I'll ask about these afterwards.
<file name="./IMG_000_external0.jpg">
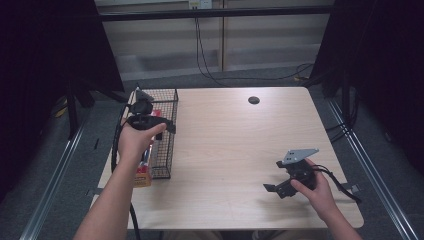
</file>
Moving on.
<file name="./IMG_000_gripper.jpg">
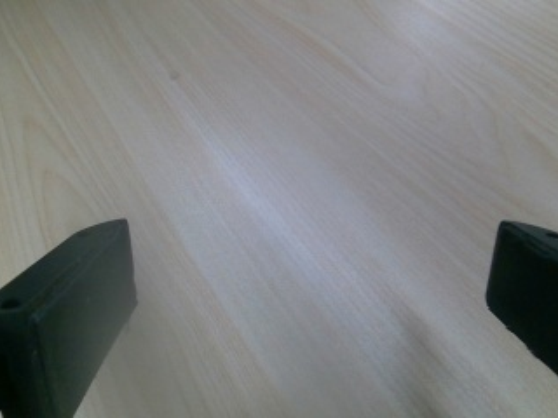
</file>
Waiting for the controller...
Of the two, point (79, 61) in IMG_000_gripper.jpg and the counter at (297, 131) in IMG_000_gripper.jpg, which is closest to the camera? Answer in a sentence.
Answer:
Pretty sure it's the counter at (297, 131) in IMG_000_gripper.jpg.
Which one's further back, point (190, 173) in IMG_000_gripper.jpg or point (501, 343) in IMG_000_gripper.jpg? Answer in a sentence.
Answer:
I think point (190, 173) in IMG_000_gripper.jpg.
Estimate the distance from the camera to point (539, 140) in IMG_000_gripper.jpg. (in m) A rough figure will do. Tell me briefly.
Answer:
Maybe 0.17 m.
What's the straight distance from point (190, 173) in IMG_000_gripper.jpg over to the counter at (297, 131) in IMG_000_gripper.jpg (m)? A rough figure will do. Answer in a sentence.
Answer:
That's roughly 0.05 m.
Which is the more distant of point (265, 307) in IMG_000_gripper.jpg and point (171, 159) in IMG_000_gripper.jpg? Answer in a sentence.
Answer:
My answer is point (171, 159) in IMG_000_gripper.jpg.
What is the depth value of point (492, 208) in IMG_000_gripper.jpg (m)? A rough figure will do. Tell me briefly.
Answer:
Estimated at 0.15 m.
